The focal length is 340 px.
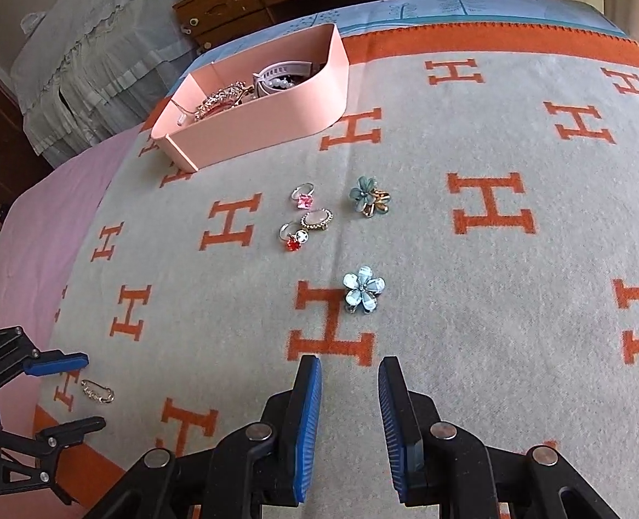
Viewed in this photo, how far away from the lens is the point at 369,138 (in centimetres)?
23.1

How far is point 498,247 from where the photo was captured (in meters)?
0.159

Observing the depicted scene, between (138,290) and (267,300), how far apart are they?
13.1 cm

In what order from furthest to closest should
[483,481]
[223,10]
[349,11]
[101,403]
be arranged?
[223,10] → [349,11] → [101,403] → [483,481]

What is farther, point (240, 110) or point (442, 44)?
point (442, 44)

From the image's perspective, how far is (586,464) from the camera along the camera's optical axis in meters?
0.092

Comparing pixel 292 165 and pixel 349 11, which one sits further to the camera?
pixel 349 11

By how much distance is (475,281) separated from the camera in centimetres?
15.6

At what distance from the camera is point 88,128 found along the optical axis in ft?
4.668

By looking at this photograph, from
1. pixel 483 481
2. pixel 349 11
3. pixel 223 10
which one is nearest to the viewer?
pixel 483 481

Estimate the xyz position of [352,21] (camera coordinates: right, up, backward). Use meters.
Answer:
(0.035, 0.322, -0.369)

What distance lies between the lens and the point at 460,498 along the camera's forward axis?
5.0 centimetres

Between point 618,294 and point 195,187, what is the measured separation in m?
0.320

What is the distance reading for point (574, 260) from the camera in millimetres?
139

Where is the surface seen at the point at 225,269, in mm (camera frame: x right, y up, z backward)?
(-63, -6, -219)

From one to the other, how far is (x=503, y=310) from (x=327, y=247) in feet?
0.340

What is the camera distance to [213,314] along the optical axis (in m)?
0.205

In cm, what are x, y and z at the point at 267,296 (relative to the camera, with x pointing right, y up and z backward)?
(-3.1, -2.1, -19.6)

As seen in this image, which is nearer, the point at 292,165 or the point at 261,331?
the point at 261,331

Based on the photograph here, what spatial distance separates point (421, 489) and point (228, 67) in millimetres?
395

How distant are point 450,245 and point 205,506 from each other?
162 millimetres

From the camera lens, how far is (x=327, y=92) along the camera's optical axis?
0.232 meters

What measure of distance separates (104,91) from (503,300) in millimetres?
1763
